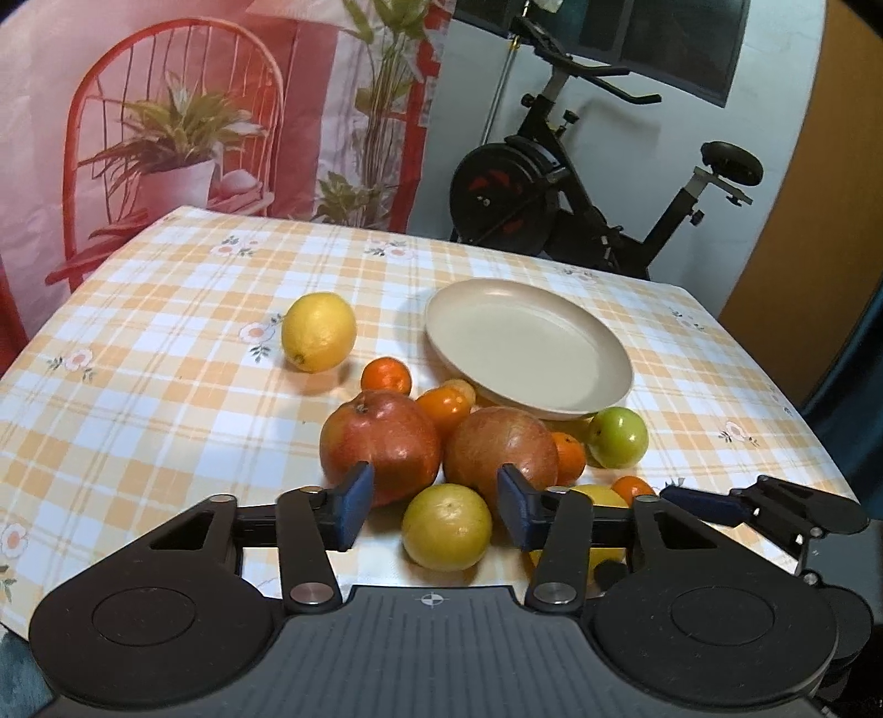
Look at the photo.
### If they were matching objects, which would take up more pixels in this wrist-camera shot, the small orange fruit at pixel column 384, row 372 or the exercise bike at pixel column 507, row 188?
The small orange fruit.

### Claim one: the lemon at pixel column 320, row 322 sits left of the exercise bike at pixel column 507, row 188. Claim two: the lemon at pixel column 320, row 322 sits right of the exercise bike at pixel column 507, row 188. Which claim is true, the first claim or the second claim?
The first claim.

### If a card slides sideways across the lens and the lemon at pixel column 320, row 322 is still visible after the exercise bike at pixel column 507, row 188 is hidden, which side did the card come from, left or right?
Right.

